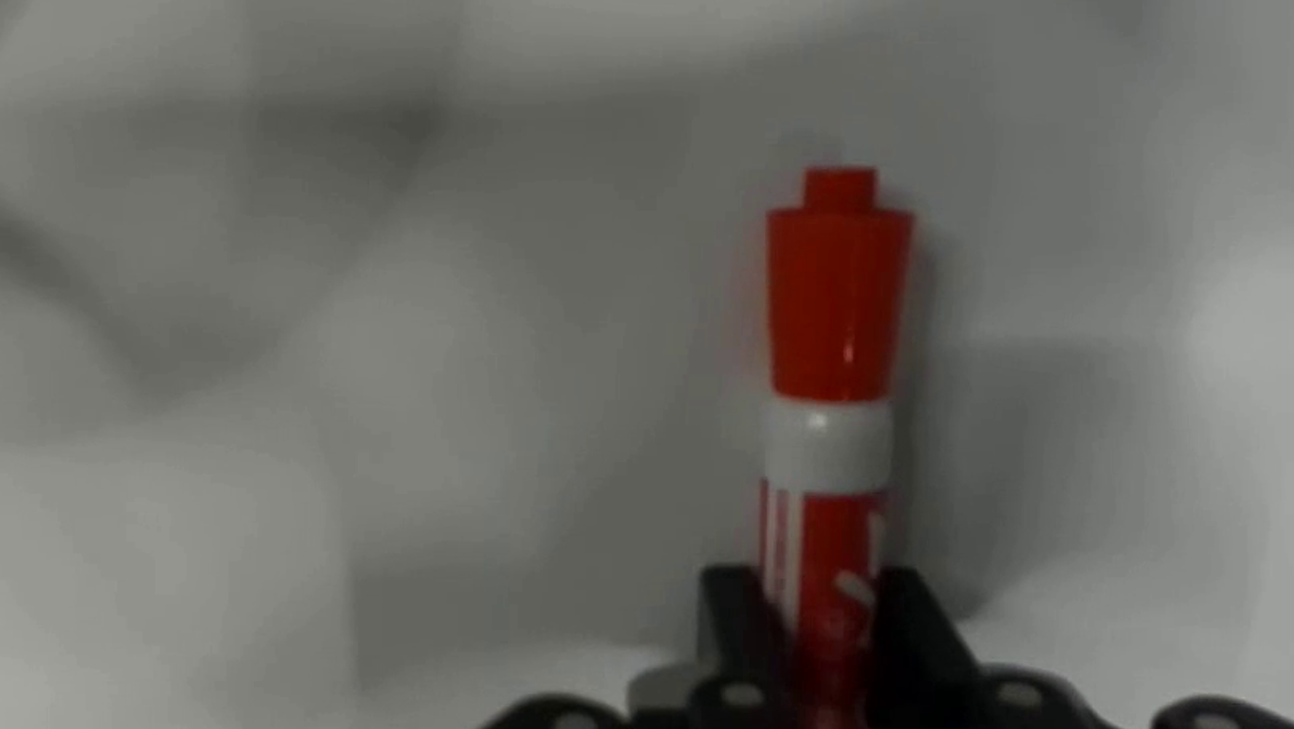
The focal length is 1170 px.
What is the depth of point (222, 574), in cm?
16.7
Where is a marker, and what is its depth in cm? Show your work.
Location: (837, 240)
Edge pixels: (763, 480), (886, 483)
Span in pixels = √((886 − 763)² + (483 − 480)²) = 123 px
Physical span ≈ 1.6 cm
Distance = focal length × physical span ÷ span in pixels = 1170 × 1.6 ÷ 123 = 15.2 cm
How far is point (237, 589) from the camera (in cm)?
16.8
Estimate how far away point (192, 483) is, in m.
0.163
